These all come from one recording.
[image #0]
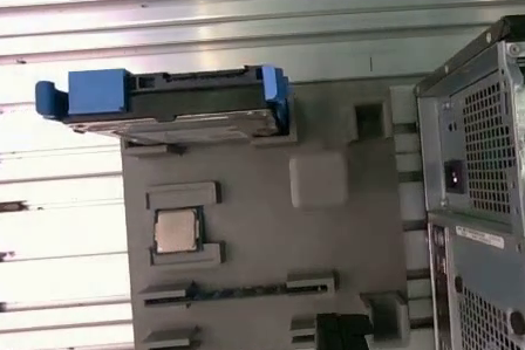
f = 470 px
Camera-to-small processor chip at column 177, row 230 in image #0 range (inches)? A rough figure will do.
14
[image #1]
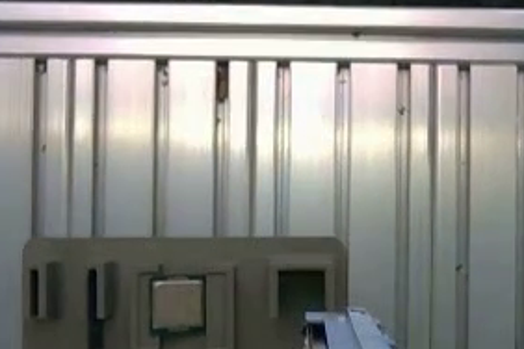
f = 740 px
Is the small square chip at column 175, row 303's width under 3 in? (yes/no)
yes
